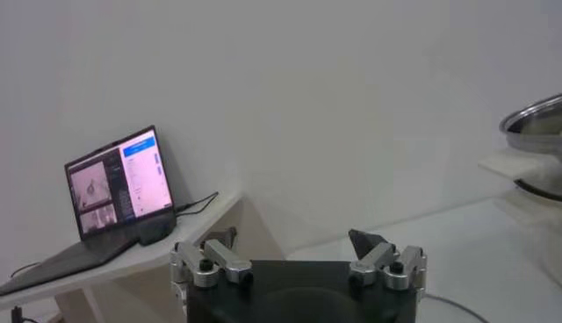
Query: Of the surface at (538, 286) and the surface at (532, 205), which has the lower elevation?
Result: surface at (538, 286)
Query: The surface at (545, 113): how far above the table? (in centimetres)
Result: 21.0
